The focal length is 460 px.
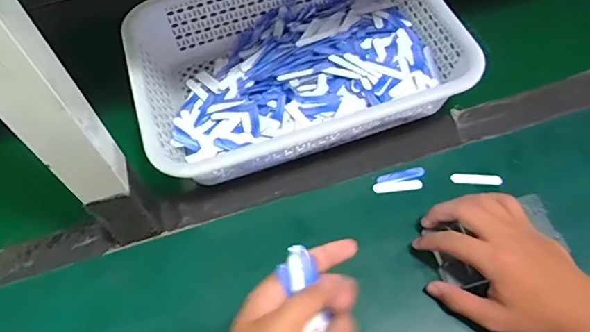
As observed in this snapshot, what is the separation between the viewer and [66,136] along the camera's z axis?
1.081ft

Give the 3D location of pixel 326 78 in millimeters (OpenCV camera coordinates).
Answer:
(37, -102, 537)

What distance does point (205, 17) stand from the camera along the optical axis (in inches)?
23.47

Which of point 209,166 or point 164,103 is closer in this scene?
point 209,166

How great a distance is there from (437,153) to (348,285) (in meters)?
0.24

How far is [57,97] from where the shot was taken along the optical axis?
302mm

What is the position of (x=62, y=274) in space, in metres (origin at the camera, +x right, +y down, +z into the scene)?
(-0.238, 0.111, 0.469)

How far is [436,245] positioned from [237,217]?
201 millimetres

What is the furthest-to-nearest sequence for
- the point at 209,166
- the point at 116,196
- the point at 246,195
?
1. the point at 246,195
2. the point at 209,166
3. the point at 116,196

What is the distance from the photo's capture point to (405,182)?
0.50m

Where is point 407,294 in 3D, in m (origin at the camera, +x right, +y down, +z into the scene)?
(0.108, 0.124, 0.441)

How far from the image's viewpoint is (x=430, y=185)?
49.6 centimetres

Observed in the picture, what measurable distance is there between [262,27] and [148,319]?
390mm

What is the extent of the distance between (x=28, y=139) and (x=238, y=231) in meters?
0.22

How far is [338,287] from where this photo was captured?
0.33 metres

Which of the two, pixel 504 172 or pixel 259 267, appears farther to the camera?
pixel 504 172

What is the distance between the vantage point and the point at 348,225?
476 millimetres

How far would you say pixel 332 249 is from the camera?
354 mm

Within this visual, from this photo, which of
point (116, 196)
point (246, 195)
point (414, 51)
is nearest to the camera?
point (116, 196)

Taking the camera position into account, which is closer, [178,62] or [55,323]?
[55,323]

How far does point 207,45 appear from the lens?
0.62 m

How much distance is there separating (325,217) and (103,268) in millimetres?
233

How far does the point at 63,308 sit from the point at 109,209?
120 mm
